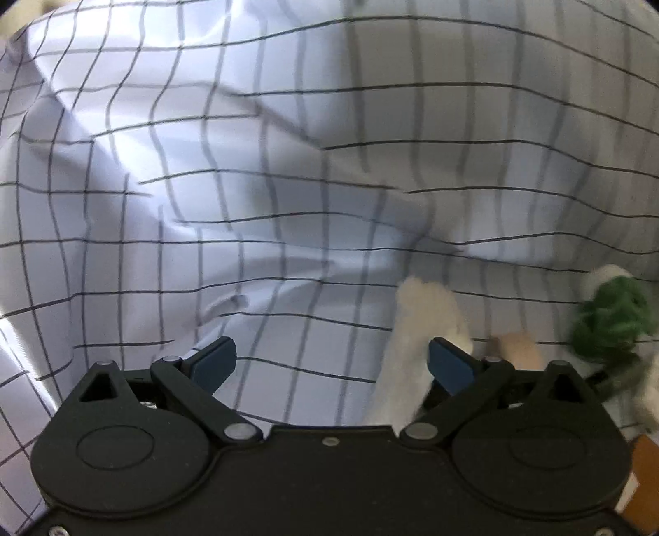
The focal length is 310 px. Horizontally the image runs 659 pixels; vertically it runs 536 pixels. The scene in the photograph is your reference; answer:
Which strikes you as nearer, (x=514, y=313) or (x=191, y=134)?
(x=191, y=134)

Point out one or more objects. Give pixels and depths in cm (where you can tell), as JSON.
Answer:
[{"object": "white plush", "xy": [424, 330]}, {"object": "green plush", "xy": [609, 317]}, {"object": "checked cloth", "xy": [288, 164], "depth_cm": 18.5}]

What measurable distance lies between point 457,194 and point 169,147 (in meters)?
0.202

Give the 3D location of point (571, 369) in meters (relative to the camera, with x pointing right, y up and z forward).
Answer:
(0.076, -0.031, 0.072)

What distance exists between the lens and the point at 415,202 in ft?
0.676

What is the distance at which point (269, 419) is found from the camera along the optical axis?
0.181 meters

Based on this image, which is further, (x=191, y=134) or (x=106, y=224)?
(x=106, y=224)

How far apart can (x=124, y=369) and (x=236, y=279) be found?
0.114m

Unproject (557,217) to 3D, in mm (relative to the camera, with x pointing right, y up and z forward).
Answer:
(192, 45, 208)

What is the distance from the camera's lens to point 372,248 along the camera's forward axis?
0.249 metres

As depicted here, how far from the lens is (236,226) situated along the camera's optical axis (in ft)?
0.754

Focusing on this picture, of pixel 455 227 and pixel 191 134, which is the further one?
pixel 455 227

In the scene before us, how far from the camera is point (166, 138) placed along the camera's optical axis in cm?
16.4

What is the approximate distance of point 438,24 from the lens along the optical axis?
125 mm

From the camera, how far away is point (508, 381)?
77mm

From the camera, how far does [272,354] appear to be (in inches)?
8.20

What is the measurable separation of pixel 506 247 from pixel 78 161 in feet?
1.148

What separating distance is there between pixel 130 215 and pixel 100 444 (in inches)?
8.45
